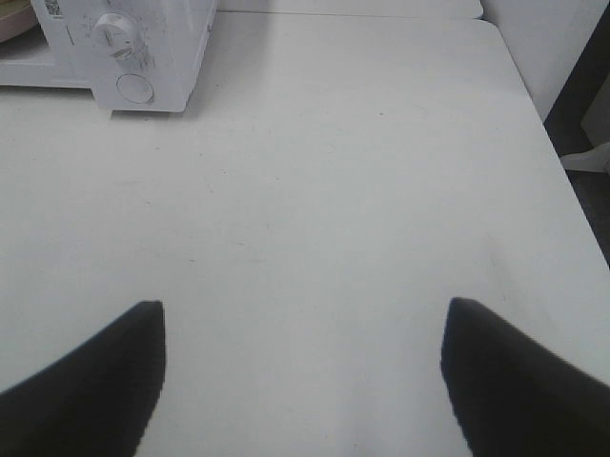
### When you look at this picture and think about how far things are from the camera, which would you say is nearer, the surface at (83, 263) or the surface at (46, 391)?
the surface at (46, 391)

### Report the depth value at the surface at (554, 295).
40.1 centimetres

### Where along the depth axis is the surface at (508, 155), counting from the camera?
50.9 centimetres

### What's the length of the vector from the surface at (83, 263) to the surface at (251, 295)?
14.8 centimetres

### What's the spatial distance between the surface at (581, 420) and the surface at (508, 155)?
48.3 centimetres

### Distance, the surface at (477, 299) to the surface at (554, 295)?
6.6 centimetres

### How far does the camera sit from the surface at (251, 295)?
39.3 centimetres

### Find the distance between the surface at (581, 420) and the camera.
6.8 centimetres

